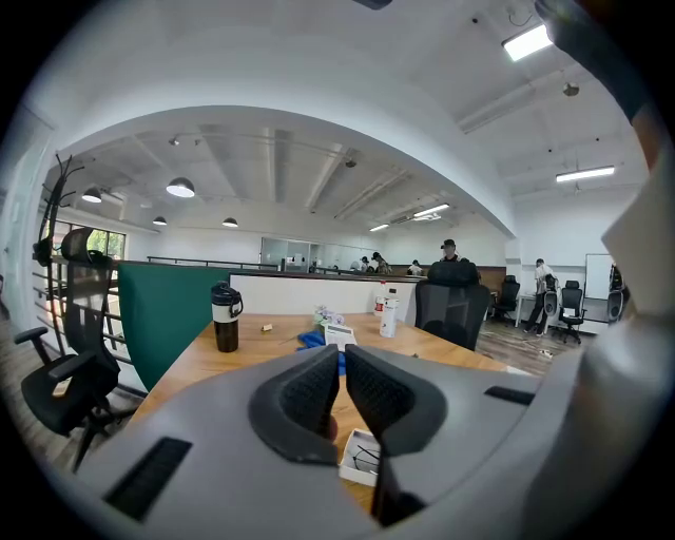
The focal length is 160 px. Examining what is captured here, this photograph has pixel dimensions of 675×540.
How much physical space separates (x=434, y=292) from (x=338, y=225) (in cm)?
508.6

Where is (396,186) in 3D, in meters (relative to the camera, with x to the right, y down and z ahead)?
(1.519, -2.203, 3.761)

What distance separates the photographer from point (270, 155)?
294.6 cm

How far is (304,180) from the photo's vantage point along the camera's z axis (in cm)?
415.7

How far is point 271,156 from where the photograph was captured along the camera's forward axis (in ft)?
9.798

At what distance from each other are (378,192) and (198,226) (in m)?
6.023

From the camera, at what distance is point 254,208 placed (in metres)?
5.020

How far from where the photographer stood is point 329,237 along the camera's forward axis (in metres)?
5.833

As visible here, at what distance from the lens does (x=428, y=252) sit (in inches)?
183.00

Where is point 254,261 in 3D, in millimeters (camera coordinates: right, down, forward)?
(-2968, -299, 5230)

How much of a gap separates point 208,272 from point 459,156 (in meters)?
2.920

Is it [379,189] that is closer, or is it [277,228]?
[379,189]

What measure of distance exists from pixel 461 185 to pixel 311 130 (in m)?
1.810

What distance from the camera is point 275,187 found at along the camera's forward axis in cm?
441.9

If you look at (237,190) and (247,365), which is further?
(237,190)

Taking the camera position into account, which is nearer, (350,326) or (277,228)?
(350,326)

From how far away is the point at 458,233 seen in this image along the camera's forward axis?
3995 mm

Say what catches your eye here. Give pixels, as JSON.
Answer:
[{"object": "case", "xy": [363, 462]}]
